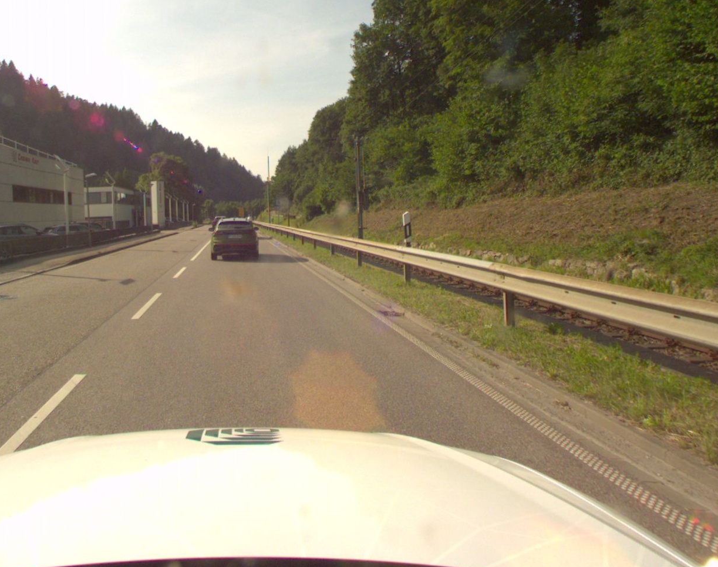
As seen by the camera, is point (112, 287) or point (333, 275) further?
point (333, 275)

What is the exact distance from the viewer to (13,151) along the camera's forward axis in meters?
35.6

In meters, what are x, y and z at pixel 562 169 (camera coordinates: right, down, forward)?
(8.59, -5.12, 27.73)

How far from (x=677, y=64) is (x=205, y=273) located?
15549mm

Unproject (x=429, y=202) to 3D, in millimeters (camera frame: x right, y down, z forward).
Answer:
(4710, -6013, 44206)

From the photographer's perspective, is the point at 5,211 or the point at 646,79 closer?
the point at 646,79

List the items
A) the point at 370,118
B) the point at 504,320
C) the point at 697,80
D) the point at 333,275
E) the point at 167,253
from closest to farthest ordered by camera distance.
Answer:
the point at 504,320 → the point at 333,275 → the point at 697,80 → the point at 167,253 → the point at 370,118

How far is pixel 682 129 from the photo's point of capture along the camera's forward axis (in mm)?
20355

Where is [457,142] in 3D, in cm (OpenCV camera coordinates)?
(565, -867, 3674)

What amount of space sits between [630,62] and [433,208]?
20.7 meters

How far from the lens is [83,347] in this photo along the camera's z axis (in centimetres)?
628

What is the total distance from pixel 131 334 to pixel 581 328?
5.40 metres

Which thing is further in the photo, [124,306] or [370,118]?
[370,118]

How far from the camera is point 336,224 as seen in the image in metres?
68.2

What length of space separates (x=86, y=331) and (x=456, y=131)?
33642 mm

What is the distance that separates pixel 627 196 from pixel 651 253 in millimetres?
5585

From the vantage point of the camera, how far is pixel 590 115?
23478 millimetres

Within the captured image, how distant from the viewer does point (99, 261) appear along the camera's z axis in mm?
18679

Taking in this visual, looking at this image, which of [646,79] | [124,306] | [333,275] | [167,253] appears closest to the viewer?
[124,306]

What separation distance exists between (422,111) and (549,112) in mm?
38738

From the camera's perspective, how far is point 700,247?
15.4 m

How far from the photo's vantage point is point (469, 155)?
3677 centimetres

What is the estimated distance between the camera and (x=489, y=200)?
111 ft
